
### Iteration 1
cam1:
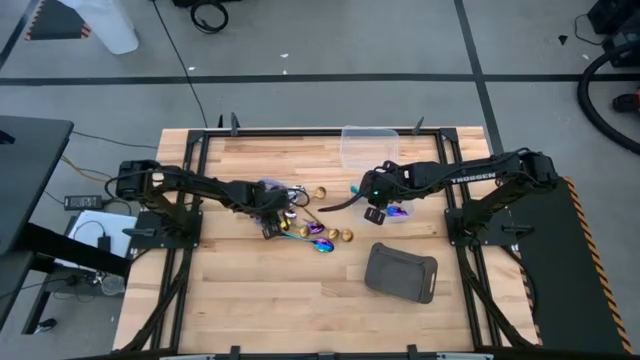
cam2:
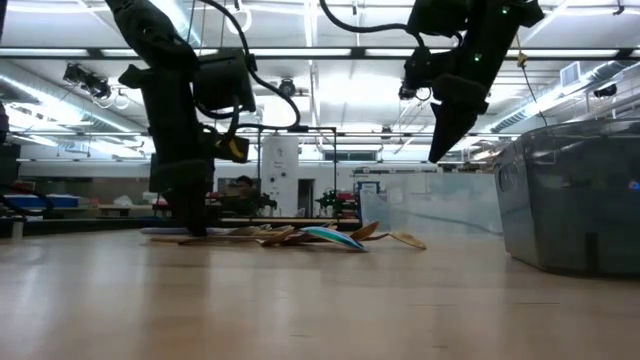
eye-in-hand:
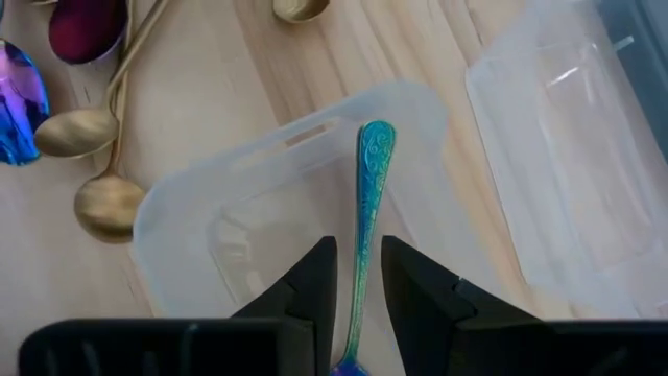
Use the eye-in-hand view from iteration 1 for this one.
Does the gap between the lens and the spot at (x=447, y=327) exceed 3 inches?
No.

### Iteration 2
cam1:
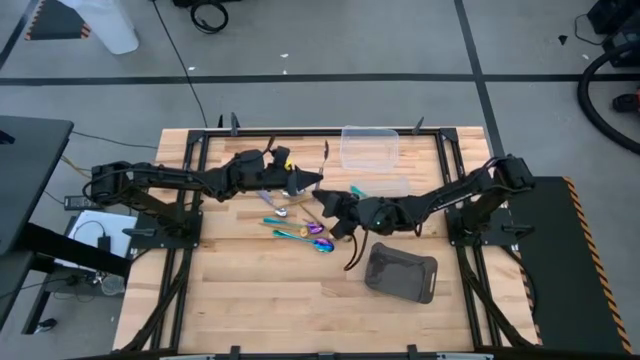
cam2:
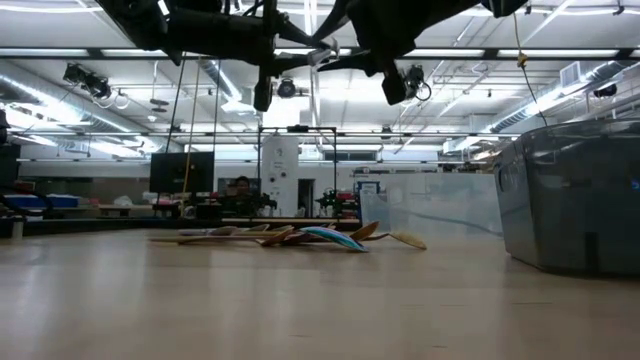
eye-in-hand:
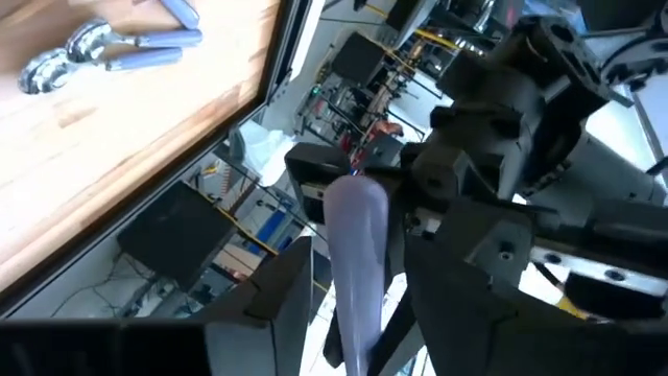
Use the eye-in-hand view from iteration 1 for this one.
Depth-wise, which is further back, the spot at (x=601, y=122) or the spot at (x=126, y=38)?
The spot at (x=601, y=122).
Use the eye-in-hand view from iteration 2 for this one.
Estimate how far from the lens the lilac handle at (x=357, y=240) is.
3.8 inches.
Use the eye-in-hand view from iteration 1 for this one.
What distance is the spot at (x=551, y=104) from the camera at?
10.1 inches.
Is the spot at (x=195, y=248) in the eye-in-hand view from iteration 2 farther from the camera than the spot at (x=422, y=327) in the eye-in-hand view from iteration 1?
Yes.
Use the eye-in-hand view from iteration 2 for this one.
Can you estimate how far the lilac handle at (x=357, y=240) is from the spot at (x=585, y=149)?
7.1 inches.
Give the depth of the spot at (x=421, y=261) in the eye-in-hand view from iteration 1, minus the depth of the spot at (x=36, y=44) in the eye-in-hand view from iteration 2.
-5.2 inches.
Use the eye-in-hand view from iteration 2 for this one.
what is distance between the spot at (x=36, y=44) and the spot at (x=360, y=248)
10.2 inches.
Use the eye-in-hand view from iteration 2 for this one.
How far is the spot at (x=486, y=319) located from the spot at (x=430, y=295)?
1.0 inches.
